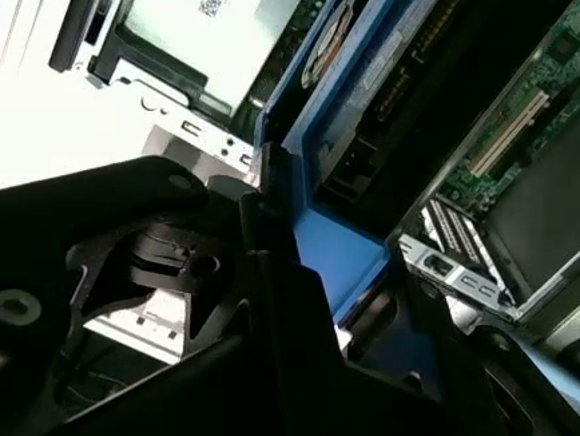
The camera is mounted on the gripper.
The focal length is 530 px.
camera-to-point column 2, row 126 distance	49 cm
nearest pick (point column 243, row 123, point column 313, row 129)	point column 313, row 129
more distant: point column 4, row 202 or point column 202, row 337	point column 202, row 337
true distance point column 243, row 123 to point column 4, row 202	24 cm
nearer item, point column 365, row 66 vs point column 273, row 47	point column 365, row 66
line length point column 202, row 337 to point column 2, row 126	47 cm
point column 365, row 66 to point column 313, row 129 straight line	3 cm
